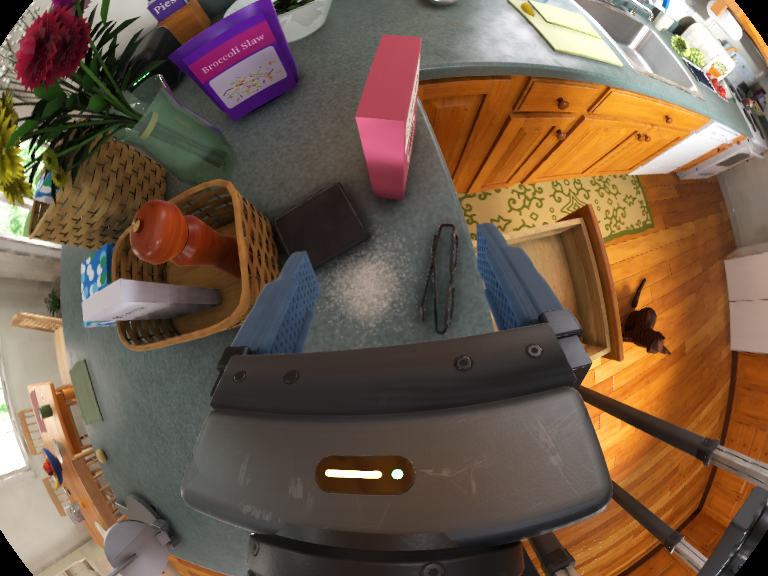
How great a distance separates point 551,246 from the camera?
511 mm

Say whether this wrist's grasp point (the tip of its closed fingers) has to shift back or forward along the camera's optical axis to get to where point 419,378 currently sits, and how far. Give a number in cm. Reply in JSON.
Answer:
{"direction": "back", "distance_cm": 9.3}

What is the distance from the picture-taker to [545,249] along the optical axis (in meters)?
0.511

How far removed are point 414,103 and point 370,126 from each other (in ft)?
0.331

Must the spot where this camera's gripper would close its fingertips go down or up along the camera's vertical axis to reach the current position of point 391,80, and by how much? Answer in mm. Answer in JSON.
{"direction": "up", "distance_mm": 162}

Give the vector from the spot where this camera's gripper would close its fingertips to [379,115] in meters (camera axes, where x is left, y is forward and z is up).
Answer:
(0.009, 0.034, 0.119)

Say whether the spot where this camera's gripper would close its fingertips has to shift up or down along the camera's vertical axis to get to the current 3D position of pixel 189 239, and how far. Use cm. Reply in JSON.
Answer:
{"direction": "up", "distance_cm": 2.9}

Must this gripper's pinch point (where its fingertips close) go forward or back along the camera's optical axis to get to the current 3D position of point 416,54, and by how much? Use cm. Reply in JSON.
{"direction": "forward", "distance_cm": 3.7}

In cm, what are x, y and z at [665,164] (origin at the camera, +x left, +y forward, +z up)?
(-178.0, 93.1, 78.1)

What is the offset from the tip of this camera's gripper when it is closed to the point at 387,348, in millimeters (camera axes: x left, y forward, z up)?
(4, -84, -32)

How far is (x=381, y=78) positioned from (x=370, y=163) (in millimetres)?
93

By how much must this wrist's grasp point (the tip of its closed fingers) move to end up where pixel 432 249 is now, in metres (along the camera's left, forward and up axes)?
(-0.054, 0.176, 0.030)

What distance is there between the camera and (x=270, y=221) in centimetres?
36.8

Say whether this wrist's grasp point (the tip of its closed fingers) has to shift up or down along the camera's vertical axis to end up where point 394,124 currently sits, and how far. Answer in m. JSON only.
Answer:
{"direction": "up", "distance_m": 0.113}

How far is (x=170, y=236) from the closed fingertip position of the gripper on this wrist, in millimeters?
188

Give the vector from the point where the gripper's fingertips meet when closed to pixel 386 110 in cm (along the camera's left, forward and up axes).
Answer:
(0.3, 3.4, 12.4)

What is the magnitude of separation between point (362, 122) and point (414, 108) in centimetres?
11.7

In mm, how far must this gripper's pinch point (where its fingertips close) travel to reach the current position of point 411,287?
202

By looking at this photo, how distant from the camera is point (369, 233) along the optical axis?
1.128 ft

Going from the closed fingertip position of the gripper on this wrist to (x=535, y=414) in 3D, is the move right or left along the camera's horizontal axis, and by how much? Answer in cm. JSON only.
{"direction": "right", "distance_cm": 2.5}
